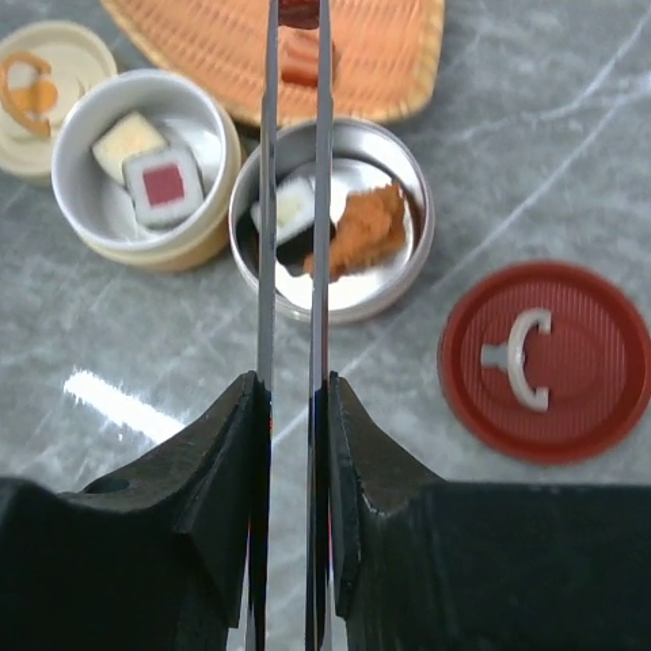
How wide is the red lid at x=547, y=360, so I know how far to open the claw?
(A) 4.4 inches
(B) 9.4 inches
A

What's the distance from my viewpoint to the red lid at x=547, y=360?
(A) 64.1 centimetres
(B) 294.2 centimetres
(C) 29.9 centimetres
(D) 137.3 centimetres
C

